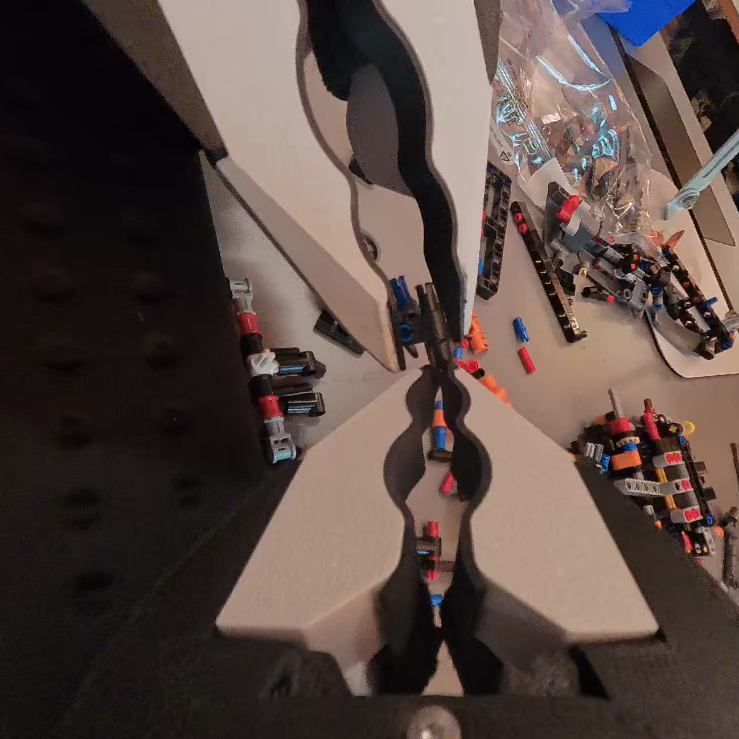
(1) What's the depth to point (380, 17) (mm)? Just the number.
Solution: 110
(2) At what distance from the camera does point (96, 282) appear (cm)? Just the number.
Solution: 15.7
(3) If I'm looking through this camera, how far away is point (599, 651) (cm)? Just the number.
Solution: 5.4
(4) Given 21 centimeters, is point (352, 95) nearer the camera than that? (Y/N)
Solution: Y.
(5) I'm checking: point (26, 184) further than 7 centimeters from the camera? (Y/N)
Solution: Y.
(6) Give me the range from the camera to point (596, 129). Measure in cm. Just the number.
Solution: 31.4
